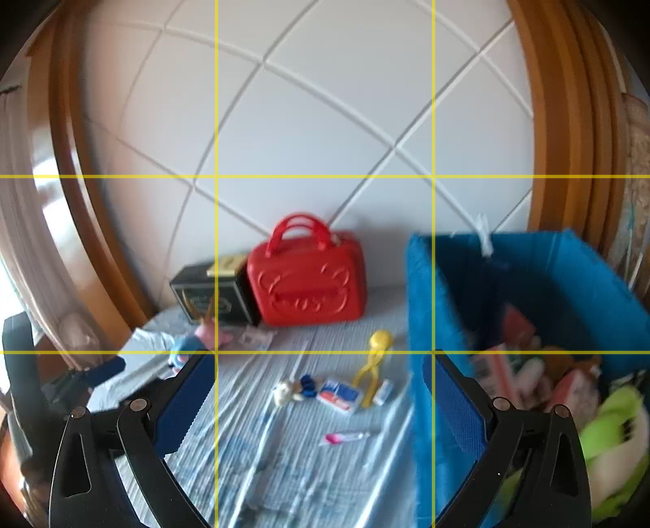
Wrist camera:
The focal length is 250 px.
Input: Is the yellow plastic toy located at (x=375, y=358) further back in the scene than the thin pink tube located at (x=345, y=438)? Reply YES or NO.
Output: YES
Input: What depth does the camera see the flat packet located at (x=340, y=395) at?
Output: Looks like 456 millimetres.
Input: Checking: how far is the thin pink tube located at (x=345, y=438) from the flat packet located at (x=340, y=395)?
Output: Looks like 90 millimetres.
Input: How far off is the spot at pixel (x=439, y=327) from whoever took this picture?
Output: Maybe 247 millimetres.
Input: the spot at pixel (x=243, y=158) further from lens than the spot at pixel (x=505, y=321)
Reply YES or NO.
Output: YES
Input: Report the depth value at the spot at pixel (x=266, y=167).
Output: Estimated at 618 millimetres.
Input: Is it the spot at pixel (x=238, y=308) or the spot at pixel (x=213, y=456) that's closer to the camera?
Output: The spot at pixel (x=213, y=456) sits closer.
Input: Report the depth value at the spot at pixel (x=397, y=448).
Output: 365 millimetres, roughly.
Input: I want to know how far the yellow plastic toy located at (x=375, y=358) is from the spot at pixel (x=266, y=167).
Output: Around 553 millimetres.
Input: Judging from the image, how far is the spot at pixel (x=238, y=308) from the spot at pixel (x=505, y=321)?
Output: Around 684 millimetres.
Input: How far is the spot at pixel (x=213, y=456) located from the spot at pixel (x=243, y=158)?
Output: 733 millimetres or so.
